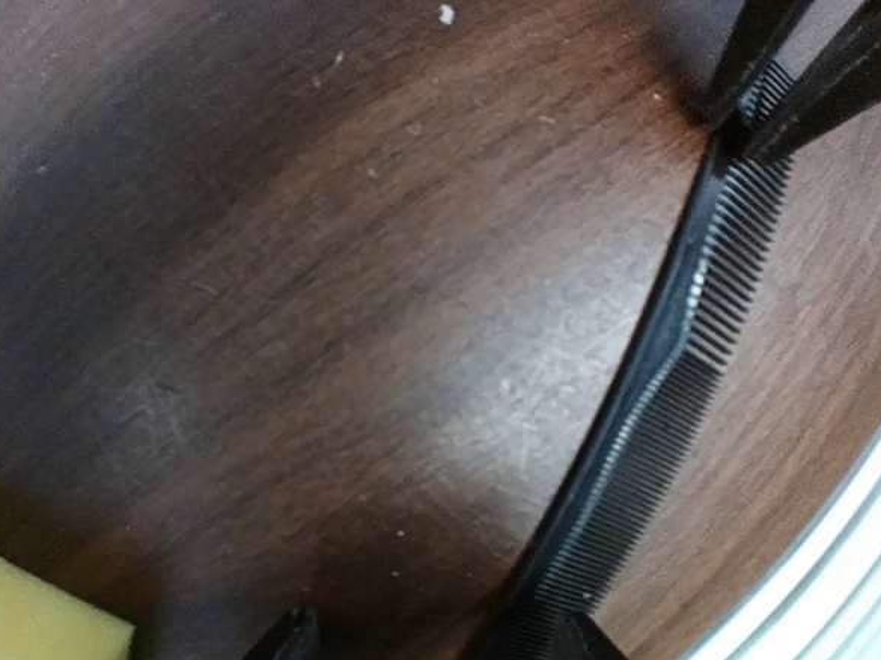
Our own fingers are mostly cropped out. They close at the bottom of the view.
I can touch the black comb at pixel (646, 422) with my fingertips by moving 1.7 inches right, 1.5 inches up and 0.9 inches forward.
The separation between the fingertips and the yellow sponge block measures 3.3 inches.
